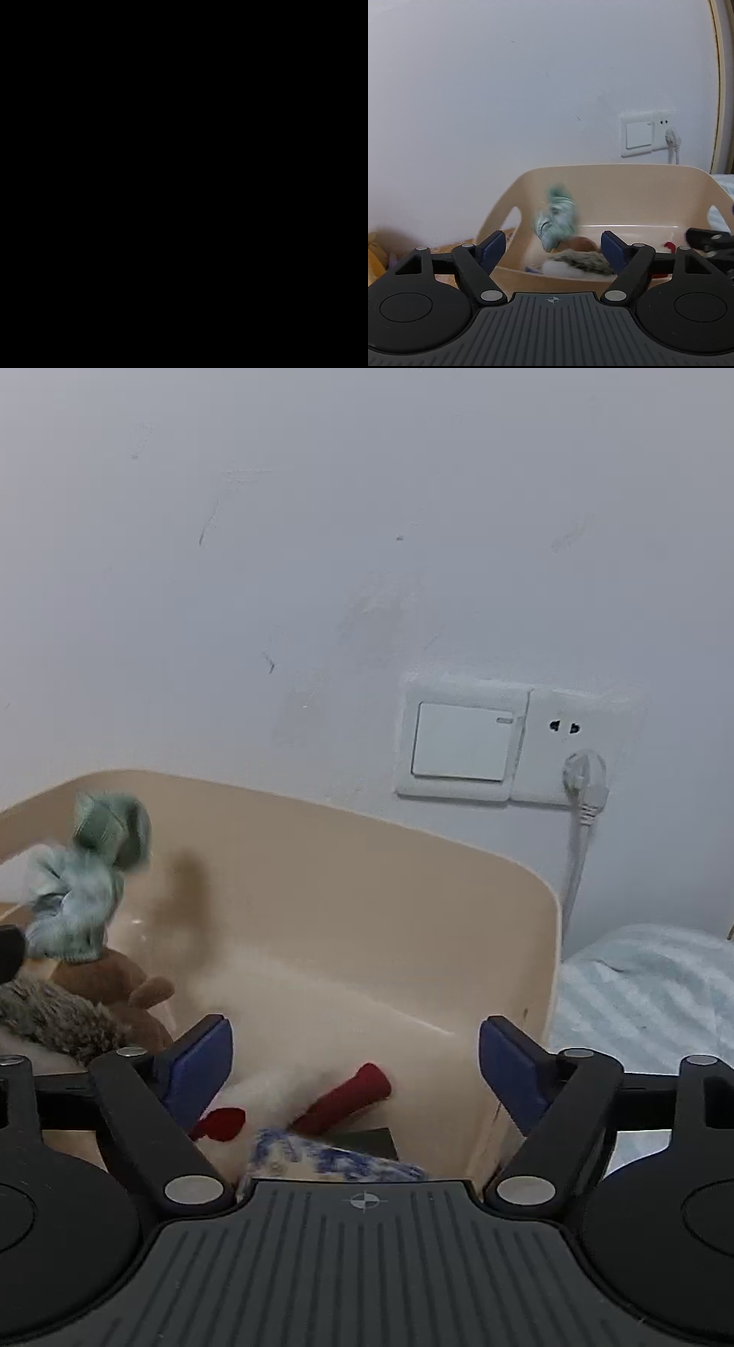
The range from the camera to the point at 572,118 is 0.350 meters.
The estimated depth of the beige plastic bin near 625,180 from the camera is 0.319 meters.
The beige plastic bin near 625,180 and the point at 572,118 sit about 0.138 meters from each other.
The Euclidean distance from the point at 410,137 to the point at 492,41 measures 0.198 meters.
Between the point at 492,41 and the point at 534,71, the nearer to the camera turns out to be the point at 492,41.
